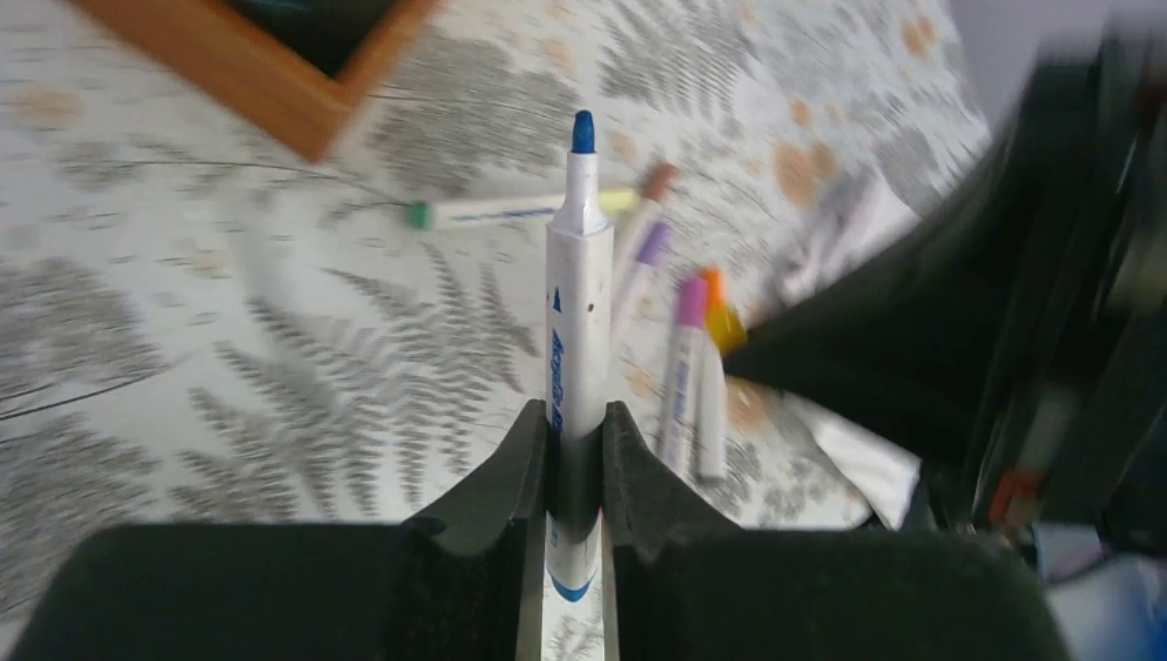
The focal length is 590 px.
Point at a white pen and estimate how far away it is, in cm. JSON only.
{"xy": [577, 227], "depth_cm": 10.3}
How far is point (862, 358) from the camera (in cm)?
17.3
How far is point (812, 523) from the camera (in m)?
0.364
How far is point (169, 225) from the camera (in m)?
0.205
